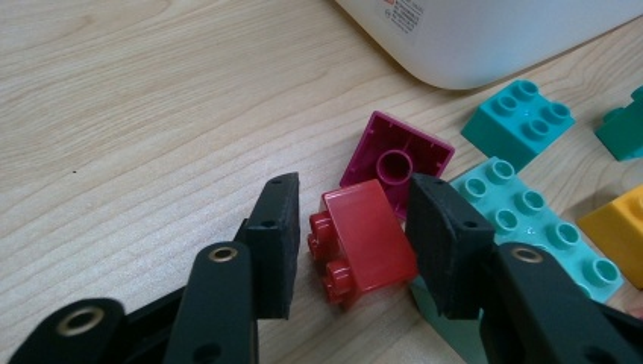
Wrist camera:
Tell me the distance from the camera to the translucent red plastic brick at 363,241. approximately 9 cm
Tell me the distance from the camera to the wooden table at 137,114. approximately 15 cm
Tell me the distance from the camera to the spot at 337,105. approximately 16 cm
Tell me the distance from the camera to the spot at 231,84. approximately 16 cm
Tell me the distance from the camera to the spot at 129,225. approximately 12 cm
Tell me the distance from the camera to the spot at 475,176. approximately 13 cm
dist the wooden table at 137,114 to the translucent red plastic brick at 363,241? approximately 12 cm
